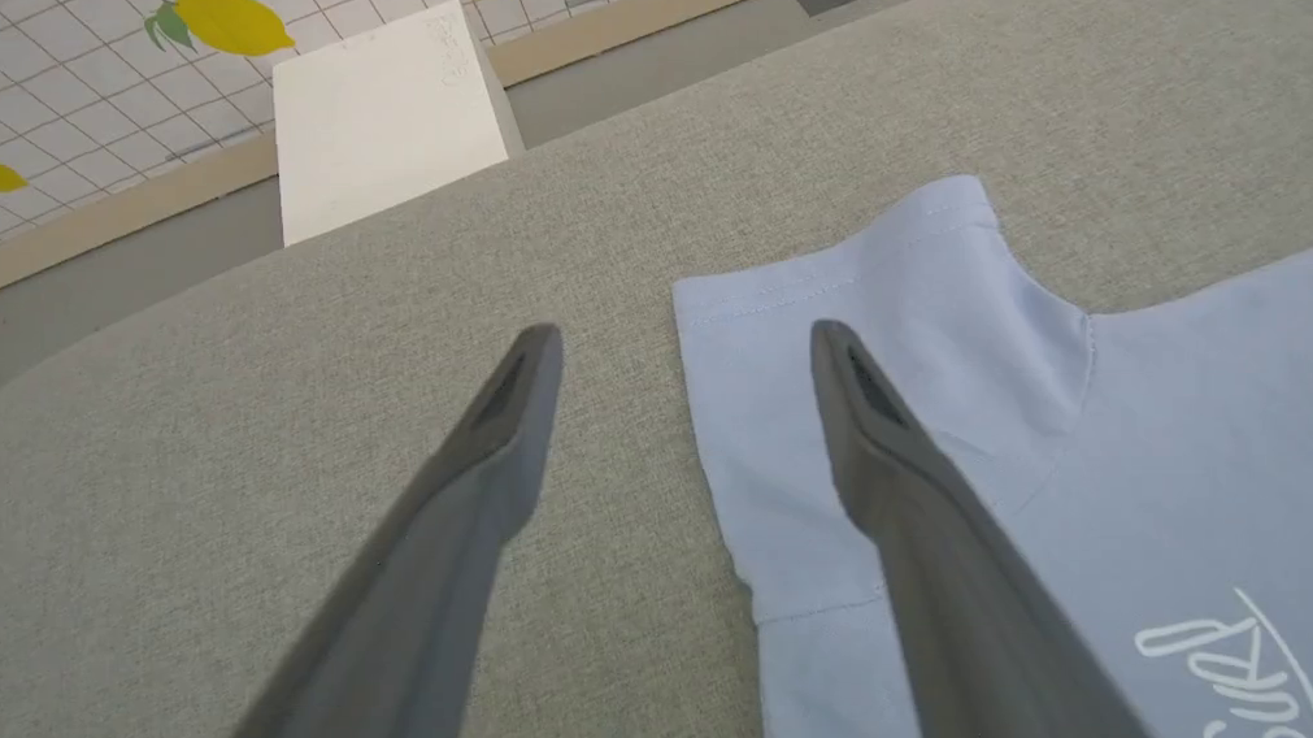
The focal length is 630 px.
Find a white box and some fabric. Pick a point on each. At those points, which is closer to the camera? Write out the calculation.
White box: at (395, 114), depth ≈ 60.2 cm
Fabric: at (1209, 82), depth ≈ 24.1 cm
Comparison: 24.1 < 60.2
Answer: fabric
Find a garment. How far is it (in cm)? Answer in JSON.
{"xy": [1220, 446], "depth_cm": 17.8}
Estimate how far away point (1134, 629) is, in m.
0.16
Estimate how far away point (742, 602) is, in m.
0.18
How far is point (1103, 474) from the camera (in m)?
0.18
